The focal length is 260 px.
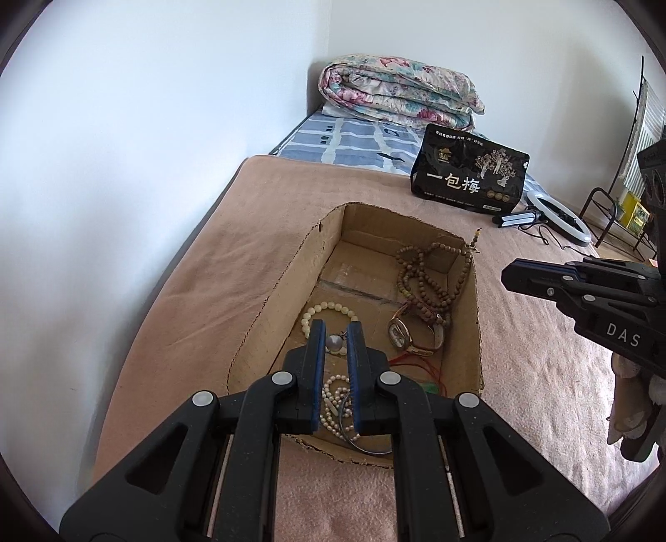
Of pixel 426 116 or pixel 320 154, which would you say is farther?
pixel 426 116

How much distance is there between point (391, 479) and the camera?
15.3 cm

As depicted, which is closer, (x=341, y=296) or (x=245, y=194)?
(x=341, y=296)

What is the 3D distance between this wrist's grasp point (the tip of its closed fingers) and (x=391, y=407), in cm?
6.4

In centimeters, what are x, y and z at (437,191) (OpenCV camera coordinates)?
(20.4, -14.0, 46.5)

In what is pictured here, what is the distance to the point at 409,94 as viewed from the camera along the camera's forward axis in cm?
89.5

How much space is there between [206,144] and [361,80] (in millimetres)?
832

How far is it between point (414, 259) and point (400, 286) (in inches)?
1.91

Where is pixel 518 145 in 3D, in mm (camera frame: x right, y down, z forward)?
(1307, -833, 1330)

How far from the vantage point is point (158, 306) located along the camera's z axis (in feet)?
0.796

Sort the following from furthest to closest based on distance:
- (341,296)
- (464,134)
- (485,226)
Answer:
(485,226) > (464,134) > (341,296)

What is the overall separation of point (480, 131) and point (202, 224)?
1.732 metres

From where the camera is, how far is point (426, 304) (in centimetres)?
26.1

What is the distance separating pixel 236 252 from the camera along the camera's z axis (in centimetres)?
32.1

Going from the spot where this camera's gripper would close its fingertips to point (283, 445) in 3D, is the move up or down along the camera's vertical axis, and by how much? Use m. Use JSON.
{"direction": "down", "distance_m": 0.115}

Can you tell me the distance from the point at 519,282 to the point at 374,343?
15.1 cm

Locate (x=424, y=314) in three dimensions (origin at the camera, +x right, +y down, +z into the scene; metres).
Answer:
(0.095, 0.054, 0.257)

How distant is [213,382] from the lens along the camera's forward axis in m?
0.198

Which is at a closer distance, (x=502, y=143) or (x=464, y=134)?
(x=464, y=134)

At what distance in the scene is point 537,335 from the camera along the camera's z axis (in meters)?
0.260

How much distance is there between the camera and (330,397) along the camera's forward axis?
195 mm

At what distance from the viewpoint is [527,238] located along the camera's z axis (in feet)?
1.419

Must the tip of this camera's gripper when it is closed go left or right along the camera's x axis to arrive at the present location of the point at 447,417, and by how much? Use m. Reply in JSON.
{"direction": "right", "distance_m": 0.036}

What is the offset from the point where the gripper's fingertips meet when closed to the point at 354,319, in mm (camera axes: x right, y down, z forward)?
(21, 23, 128)

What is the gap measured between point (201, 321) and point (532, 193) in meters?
0.850

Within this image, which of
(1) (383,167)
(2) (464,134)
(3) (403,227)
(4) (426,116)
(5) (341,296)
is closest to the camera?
(5) (341,296)

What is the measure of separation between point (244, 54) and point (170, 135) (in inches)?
10.41
